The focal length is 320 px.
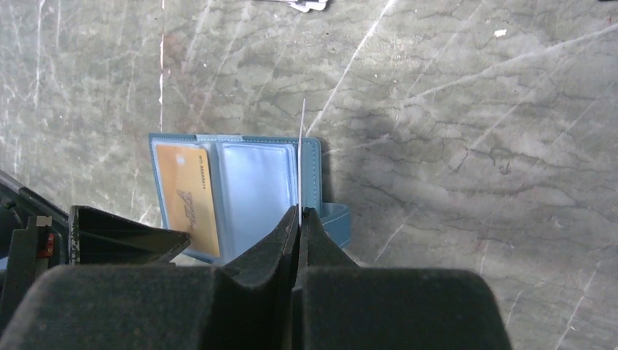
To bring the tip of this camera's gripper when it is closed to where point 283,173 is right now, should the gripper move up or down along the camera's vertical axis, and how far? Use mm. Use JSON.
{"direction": "up", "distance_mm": 19}

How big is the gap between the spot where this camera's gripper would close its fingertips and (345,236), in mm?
51

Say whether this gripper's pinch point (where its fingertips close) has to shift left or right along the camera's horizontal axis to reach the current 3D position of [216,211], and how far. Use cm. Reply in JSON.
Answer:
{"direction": "left", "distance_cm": 6.6}

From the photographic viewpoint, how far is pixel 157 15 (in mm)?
224

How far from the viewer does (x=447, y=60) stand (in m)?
0.146

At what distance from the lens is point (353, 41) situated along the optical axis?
0.540 ft

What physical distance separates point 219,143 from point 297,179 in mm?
64

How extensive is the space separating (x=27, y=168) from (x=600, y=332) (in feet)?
1.802

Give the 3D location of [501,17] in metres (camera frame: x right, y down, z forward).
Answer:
(0.079, -0.066, 0.133)

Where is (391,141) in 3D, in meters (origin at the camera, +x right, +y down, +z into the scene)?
(0.041, -0.017, 0.168)

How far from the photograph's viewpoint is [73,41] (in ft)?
0.911

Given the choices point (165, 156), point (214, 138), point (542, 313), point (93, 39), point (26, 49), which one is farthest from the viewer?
point (26, 49)

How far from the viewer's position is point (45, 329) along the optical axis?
29 mm

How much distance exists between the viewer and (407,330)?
0.029 metres

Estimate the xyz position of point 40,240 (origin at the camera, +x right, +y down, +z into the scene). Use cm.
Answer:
(-15.3, 3.8, 17.5)

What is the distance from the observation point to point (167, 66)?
0.759ft

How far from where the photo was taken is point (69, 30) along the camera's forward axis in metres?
0.276

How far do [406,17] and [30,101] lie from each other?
15.73 inches

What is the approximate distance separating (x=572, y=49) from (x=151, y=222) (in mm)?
316

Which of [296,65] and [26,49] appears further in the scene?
[26,49]

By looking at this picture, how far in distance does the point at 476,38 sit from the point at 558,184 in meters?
0.074

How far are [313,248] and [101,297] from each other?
0.065 meters

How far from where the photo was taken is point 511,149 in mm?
143

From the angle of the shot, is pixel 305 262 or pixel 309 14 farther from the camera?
pixel 309 14

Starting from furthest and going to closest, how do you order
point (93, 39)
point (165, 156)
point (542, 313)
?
point (93, 39)
point (165, 156)
point (542, 313)

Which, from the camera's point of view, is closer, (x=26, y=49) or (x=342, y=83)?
(x=342, y=83)

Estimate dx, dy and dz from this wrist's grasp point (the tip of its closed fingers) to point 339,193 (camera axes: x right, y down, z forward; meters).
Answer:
(0.020, -0.007, 0.041)
